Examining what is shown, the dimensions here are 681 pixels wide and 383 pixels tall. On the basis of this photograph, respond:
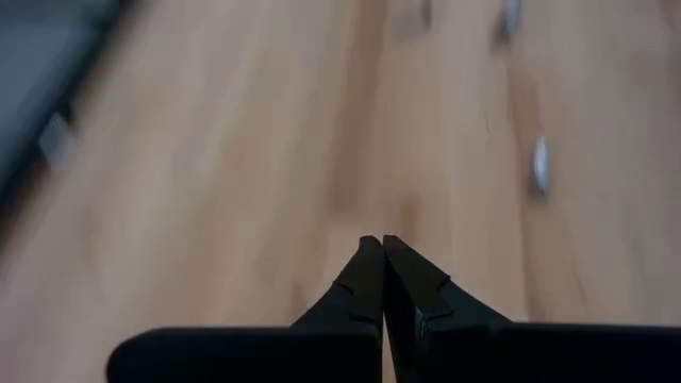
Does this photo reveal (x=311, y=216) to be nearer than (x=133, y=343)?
No

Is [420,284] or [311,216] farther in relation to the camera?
[311,216]

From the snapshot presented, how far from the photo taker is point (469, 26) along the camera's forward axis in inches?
12.70

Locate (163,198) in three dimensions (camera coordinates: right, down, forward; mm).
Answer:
(-141, 3, 269)

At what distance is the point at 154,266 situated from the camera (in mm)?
246

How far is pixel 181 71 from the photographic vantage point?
1.074ft

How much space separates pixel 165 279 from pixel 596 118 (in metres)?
0.347

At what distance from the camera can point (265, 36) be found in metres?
0.339

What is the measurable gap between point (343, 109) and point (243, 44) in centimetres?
13.2

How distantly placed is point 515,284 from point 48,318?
1.037 feet

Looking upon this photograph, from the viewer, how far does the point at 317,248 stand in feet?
0.793

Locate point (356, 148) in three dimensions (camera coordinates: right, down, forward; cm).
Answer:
(1.1, -3.7, 27.5)

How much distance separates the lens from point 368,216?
0.817ft

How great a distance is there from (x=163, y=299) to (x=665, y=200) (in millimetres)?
354

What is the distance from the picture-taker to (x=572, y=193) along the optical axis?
0.801 ft

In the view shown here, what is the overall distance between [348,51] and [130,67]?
215 mm

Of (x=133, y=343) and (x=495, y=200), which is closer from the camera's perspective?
(x=133, y=343)

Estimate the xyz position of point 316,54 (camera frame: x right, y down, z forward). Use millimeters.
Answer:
(-25, -131, 322)

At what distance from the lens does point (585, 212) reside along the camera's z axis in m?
0.237

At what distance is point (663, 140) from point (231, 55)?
1.209 feet

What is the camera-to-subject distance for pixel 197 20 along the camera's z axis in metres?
0.358

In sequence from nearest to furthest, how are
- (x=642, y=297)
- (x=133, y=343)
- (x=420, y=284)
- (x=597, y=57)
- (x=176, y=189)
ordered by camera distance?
(x=133, y=343) < (x=420, y=284) < (x=642, y=297) < (x=176, y=189) < (x=597, y=57)

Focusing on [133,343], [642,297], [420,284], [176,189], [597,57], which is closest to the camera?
[133,343]
